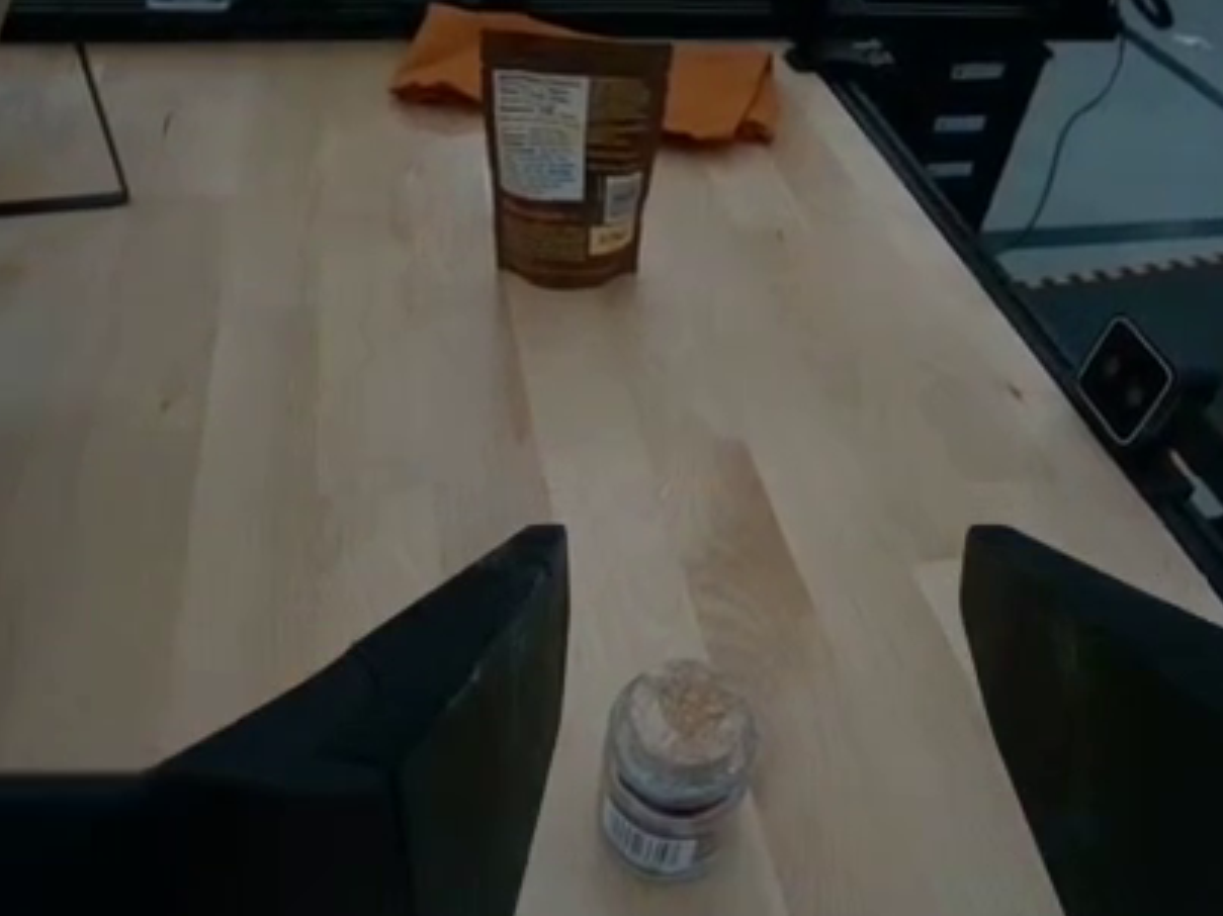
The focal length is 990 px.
Would you mind estimating how wide the seasoning jar located at (684,738) is, in inches? Answer: 1.5 in
In this picture, how far from the camera is the seasoning jar located at (684,738), in inches? Answer: 9.9 in
